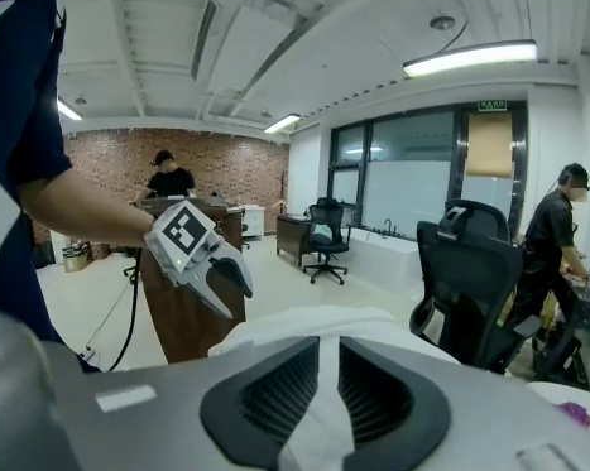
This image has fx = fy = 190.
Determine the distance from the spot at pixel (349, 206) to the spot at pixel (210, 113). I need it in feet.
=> ~11.4 feet
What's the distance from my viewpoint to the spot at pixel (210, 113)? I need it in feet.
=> ~11.6 feet
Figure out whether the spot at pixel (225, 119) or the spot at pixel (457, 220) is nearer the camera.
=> the spot at pixel (457, 220)
